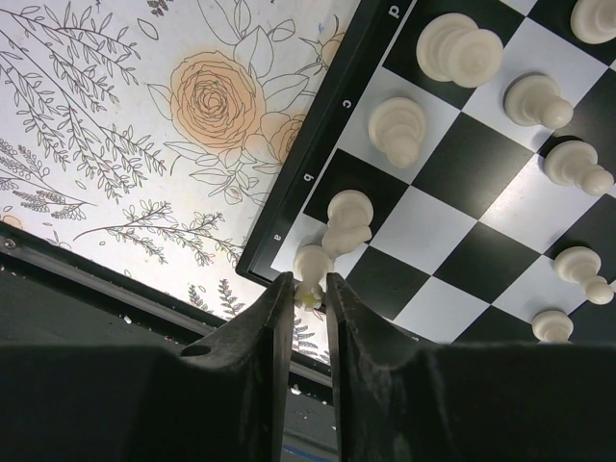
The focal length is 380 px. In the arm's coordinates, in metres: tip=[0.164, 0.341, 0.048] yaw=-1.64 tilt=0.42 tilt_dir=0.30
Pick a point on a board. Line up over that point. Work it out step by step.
Board: pixel (436, 228)
Spot straight below the gripper: (308, 279)
Error right in the picture: about 0.050 m
Error up in the picture: about 0.016 m
Picture right, in the arm's axes = (cos(yaw), sin(yaw)) = (cos(-1.64), sin(-1.64)) = (-0.069, -0.998)
Picture up, in the arm's axes = (-sin(yaw), cos(yaw)) = (0.998, -0.069)
Move = error right * picture right + error up * picture up = 0.050 * (-0.069, -0.998) + 0.016 * (0.998, -0.069) = (0.013, -0.051) m
Goal = tip + move = (0.164, 0.341) + (0.013, -0.051) = (0.177, 0.290) m
Length of the move = sqrt(0.013^2 + (-0.051)^2) = 0.053 m
Lined up already (within 0.02 m)? 0.053 >= 0.02, so no
